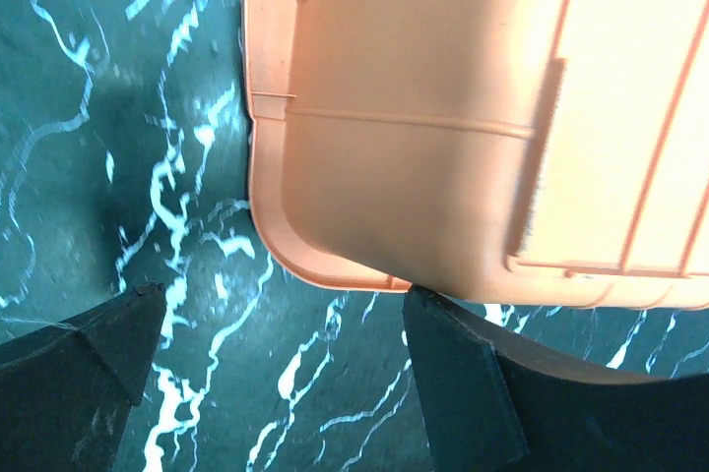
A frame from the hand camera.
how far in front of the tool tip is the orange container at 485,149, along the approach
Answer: About 0.006 metres.
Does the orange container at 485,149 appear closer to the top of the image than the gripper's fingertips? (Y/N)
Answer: Y.
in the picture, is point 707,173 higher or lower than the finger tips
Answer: Higher.
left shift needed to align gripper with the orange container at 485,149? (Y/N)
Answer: N.
